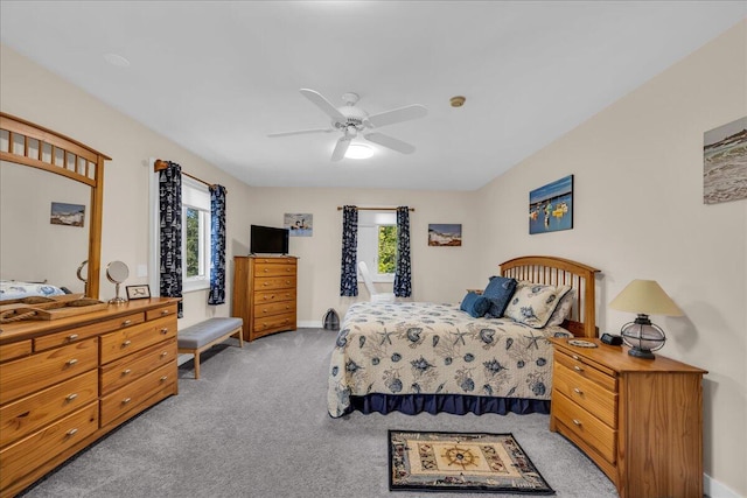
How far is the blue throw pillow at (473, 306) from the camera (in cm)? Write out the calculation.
Opposite edges: (462, 298), (487, 312)
Real size ≈ 28.7 cm
Apparent size = √((487 − 462)² + (312 − 298)²) = 29 px
Focal length ≈ 320 px
Depth = focal length × real size / apparent size = 320 × 28.7 / 29 = 316.7 cm
